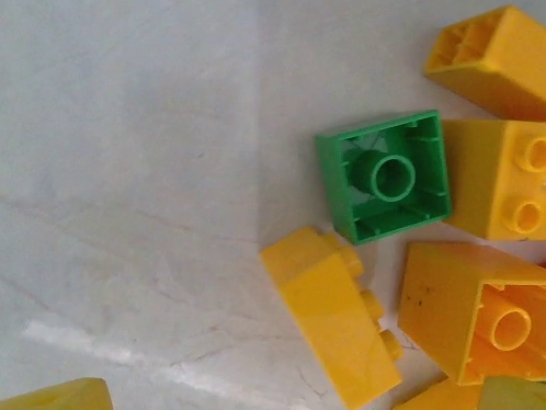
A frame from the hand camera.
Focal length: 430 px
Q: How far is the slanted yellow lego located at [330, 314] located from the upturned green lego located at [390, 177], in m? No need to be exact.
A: 0.05 metres
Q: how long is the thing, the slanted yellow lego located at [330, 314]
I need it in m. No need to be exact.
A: 0.06 metres
